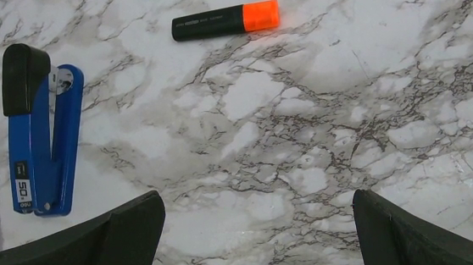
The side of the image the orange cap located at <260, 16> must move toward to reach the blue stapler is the left.
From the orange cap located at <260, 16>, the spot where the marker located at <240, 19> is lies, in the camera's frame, 0.02 metres left, 0.00 metres down and 0.00 metres forward.
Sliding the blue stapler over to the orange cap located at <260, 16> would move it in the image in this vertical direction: up.
